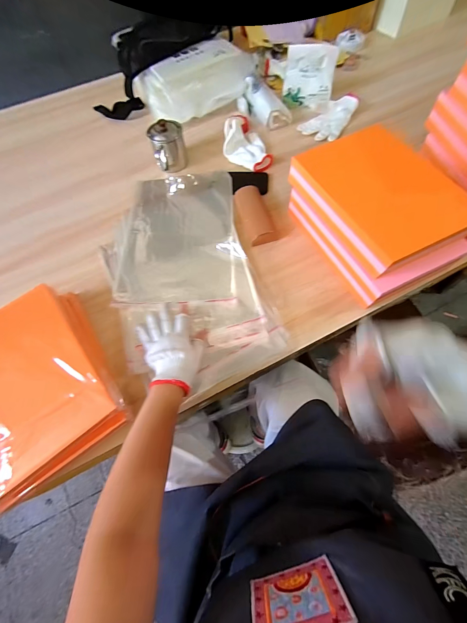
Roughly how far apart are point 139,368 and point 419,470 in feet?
2.508

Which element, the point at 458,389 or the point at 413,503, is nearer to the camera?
the point at 458,389

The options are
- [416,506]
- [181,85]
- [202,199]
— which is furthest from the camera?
[416,506]

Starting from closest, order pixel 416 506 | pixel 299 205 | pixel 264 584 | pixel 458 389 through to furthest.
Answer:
pixel 458 389
pixel 264 584
pixel 299 205
pixel 416 506

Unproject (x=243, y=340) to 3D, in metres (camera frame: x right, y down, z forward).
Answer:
(0.018, 0.056, 0.530)

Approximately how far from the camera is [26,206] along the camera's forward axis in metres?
0.709

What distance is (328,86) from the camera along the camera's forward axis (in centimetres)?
78.5

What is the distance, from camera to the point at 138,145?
84.0cm

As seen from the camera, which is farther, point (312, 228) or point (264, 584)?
point (312, 228)

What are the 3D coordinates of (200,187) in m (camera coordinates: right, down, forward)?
(-0.085, -0.320, 0.718)

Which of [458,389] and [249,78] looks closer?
[458,389]

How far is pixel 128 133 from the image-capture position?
0.823 m

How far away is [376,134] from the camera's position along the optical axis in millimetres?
525

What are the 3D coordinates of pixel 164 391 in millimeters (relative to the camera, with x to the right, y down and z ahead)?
(-103, 119, 413)

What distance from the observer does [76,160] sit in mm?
767

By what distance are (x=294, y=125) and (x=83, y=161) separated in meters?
0.610

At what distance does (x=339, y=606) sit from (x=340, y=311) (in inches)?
16.51

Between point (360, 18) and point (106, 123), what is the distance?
92.3 centimetres

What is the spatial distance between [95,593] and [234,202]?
68.1 cm

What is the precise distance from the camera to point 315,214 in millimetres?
563

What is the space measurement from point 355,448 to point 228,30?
1.270 m

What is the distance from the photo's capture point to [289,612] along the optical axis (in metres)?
0.229

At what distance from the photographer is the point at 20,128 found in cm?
69.5
